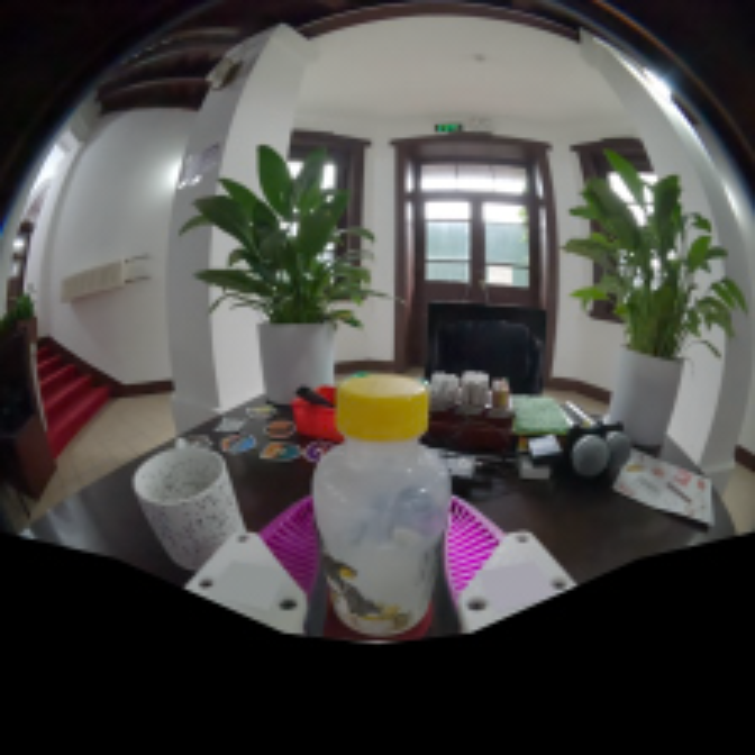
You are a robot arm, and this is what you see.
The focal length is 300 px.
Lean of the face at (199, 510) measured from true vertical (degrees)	0 degrees
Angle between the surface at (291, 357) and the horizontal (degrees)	86 degrees
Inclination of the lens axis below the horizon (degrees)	16 degrees
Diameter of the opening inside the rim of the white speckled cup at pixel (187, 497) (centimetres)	8.6 centimeters
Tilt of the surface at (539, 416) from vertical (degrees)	86 degrees
